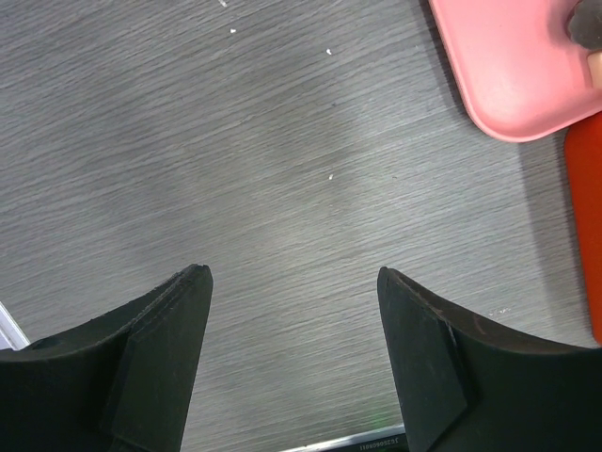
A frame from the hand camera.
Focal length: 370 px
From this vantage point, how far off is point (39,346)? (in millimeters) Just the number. 70
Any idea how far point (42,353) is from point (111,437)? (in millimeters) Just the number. 24
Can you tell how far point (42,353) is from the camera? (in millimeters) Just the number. 61
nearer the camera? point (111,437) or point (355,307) point (111,437)
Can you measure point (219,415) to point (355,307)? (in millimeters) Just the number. 154
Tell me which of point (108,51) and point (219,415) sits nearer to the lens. point (108,51)
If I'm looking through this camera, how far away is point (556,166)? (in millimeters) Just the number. 225
